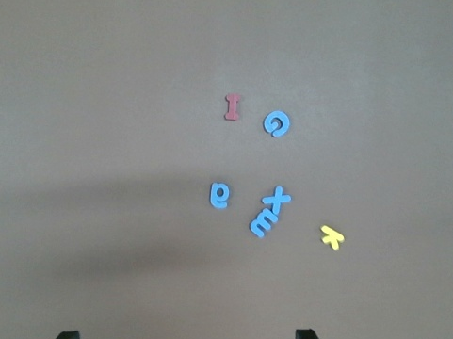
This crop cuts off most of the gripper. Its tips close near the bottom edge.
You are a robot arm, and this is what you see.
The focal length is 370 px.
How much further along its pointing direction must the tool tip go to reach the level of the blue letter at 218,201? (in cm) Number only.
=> 33.5
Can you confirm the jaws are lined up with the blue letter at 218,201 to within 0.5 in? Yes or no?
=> No.
